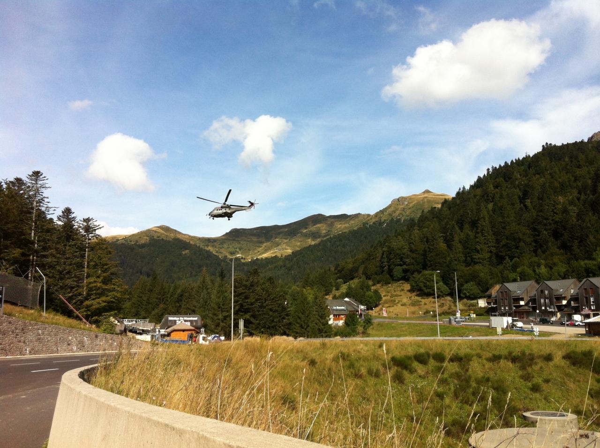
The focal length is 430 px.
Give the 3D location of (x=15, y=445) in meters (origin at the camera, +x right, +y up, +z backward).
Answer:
(-4.27, -3.33, -6.44)

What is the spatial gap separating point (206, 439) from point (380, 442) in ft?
7.07

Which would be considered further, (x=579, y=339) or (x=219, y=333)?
(x=219, y=333)

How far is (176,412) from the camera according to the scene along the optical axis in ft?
10.6

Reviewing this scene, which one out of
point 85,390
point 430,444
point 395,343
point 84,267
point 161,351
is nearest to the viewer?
point 430,444

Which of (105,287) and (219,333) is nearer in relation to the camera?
(105,287)

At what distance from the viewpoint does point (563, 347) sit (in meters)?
23.3

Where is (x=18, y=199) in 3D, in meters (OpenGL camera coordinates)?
(-30.42, 2.66, -46.41)

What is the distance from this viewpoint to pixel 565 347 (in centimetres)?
2325

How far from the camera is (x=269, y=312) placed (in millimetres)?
70938

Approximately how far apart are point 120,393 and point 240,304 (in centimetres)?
6219

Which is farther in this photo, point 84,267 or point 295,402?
point 84,267

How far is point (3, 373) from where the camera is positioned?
48.3 ft

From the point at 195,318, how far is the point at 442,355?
196 feet

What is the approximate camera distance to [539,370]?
827 inches

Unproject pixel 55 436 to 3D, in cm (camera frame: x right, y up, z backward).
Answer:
(-287, -250, -504)

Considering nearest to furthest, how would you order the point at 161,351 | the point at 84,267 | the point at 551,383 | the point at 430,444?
the point at 430,444 → the point at 161,351 → the point at 551,383 → the point at 84,267

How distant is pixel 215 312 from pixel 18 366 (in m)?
52.1

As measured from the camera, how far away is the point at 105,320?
39.4 metres

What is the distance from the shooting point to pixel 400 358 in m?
22.9

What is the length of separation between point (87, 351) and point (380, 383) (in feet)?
63.9

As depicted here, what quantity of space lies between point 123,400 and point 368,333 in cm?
6657

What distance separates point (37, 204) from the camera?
47562 millimetres
